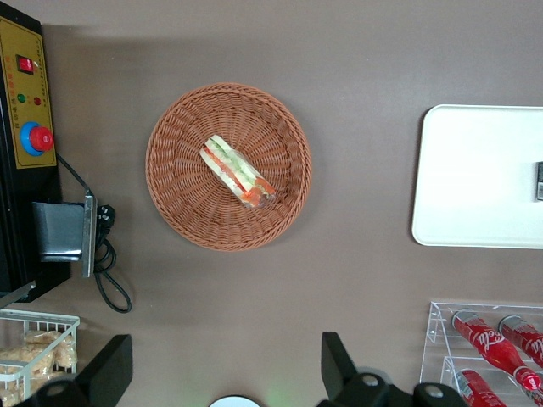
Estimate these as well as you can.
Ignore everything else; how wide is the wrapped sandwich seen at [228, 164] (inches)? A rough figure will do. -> About 2 in.
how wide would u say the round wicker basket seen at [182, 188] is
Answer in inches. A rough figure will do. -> roughly 11 in
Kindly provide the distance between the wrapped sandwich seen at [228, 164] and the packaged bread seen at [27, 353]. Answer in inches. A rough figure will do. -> Looks like 22 in.
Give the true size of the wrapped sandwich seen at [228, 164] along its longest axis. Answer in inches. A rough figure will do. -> Somewhere around 6 in.
